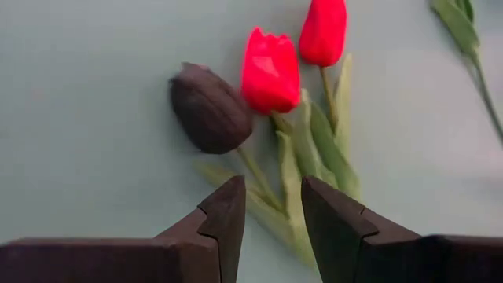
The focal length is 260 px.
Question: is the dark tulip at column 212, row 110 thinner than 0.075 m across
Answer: yes

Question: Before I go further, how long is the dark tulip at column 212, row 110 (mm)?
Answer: roughly 43 mm

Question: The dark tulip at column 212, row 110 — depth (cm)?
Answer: roughly 11.6 cm

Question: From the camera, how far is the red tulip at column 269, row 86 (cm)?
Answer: roughly 13.4 cm

